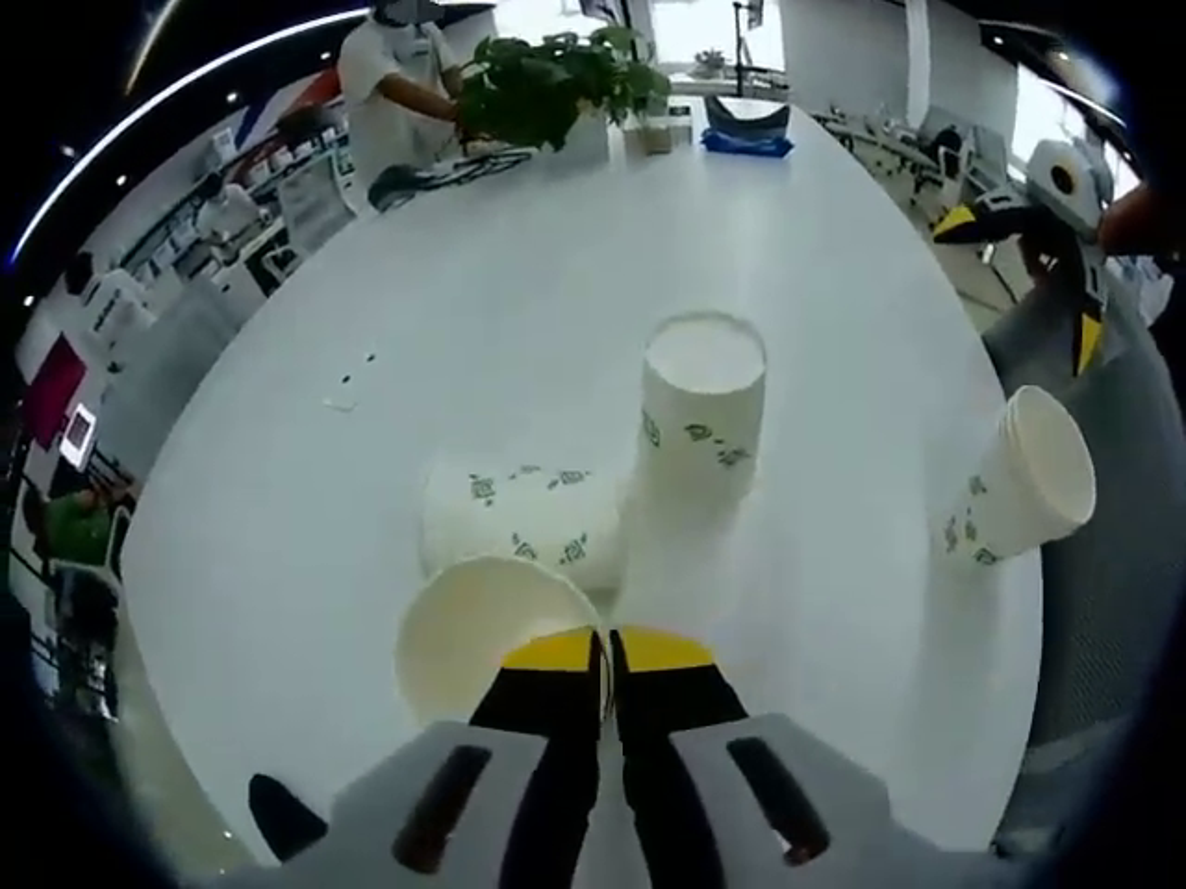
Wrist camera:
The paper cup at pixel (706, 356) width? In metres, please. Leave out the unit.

0.052

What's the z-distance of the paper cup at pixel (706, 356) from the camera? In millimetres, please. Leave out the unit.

156

